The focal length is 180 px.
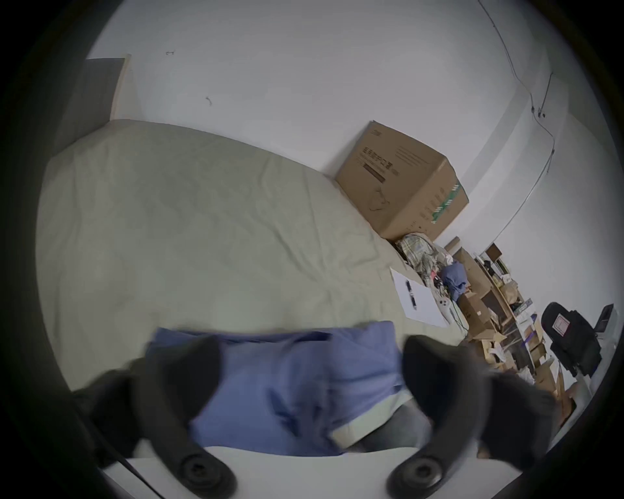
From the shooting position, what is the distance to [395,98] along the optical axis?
84.1cm

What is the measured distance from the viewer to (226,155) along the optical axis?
2.033 feet

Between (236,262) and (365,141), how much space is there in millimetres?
1097

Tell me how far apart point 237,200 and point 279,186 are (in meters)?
0.23

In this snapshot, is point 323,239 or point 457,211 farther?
point 457,211

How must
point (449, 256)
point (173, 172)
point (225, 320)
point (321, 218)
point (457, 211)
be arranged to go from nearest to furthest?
point (225, 320)
point (173, 172)
point (321, 218)
point (457, 211)
point (449, 256)

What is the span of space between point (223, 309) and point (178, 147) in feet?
2.10

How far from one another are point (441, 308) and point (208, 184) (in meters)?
0.97

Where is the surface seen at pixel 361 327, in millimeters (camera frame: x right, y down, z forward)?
(104, 164, 357)

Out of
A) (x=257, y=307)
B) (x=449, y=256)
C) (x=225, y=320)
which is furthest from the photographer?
(x=449, y=256)

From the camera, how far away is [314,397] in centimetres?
20.4

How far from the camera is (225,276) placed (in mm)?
286

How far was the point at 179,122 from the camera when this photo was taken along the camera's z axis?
0.64 m

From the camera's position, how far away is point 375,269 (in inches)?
22.76

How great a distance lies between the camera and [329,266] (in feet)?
1.51

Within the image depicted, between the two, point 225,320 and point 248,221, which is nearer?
point 225,320

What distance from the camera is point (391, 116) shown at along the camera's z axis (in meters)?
0.94

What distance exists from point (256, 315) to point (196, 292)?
99 millimetres

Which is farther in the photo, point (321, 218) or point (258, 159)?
point (258, 159)

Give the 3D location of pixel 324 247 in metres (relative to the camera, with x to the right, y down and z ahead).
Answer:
(0.034, -0.007, 0.507)

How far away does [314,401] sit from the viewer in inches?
7.87

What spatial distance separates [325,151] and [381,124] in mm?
398

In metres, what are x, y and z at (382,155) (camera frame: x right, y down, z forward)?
(0.387, -0.525, 0.886)
